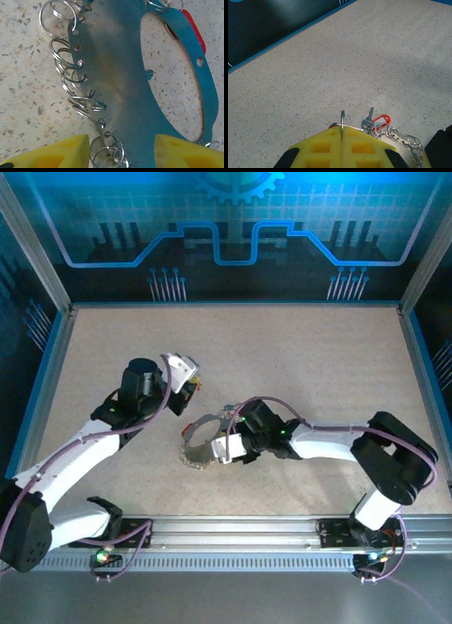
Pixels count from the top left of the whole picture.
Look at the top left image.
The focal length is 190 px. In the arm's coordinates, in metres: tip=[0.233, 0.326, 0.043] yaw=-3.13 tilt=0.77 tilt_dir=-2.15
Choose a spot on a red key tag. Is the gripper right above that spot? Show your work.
Red key tag: at (198, 34)
Where the gripper would land: (99, 134)
Gap right in the image ≈ 0.098 m
Gap up in the image ≈ 0.082 m
Image right, in the arm's axes = (cos(yaw), sin(yaw)) = (cos(-3.13), sin(-3.13)) = (-1.000, -0.012)
Image up, in the arm's axes = (-sin(yaw), cos(yaw)) = (0.012, -1.000)
Move = gap right × image right + gap up × image up = 0.098 × (-1.000, -0.012) + 0.082 × (0.012, -1.000) = (-0.097, -0.083) m
New position = tip + move = (0.233, 0.326) + (-0.097, -0.083) = (0.136, 0.243) m
Distance to move = √((-0.097)² + (-0.083)²) = 0.128 m
Lined up (within 0.02 m)? 0.128 ≥ 0.02, so no
